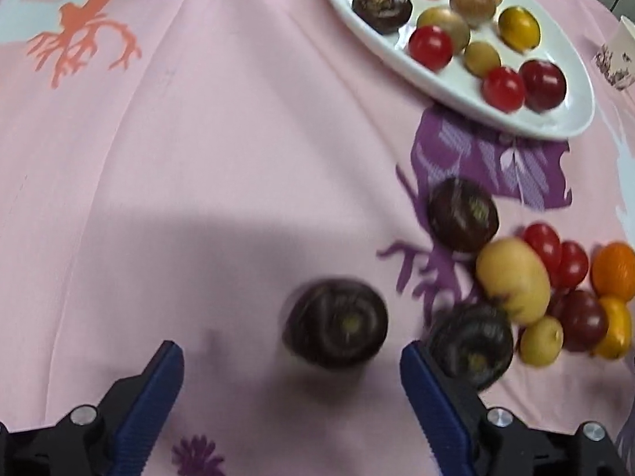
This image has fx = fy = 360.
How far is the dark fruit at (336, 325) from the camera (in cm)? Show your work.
True span ~ 4.0 cm
Edges: (318, 366), (357, 280)
Span in the image = sqrt((357 - 318)**2 + (366 - 280)**2) = 94 px
Depth = focal length * true span / span in the image = 360 * 4.0 / 94 = 15.3 cm
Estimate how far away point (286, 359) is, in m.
0.15
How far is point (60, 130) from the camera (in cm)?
16.6
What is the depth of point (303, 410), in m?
0.15
